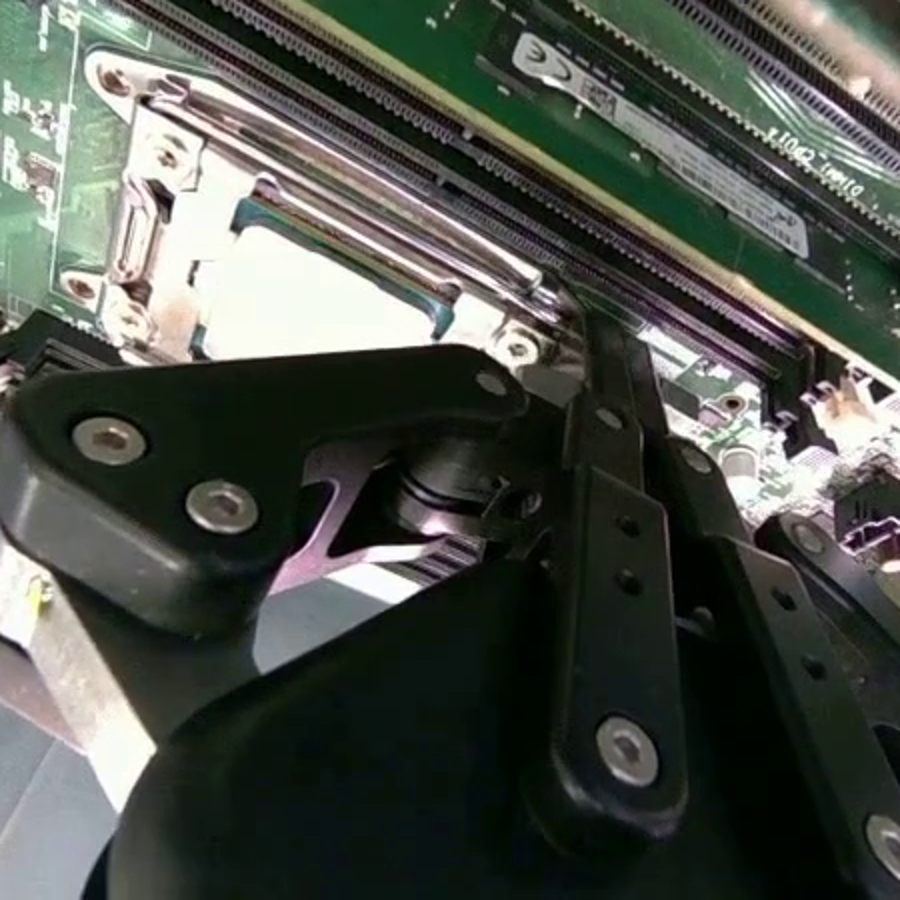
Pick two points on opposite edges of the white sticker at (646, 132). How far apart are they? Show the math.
Real size ≈ 4.8 cm
Edges: (516, 44), (806, 242)
Size in the image = √((806 - 516)² + (242 - 44)²) = 351 px
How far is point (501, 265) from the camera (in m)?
0.14
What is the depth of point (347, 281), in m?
0.15
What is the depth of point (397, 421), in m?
0.10
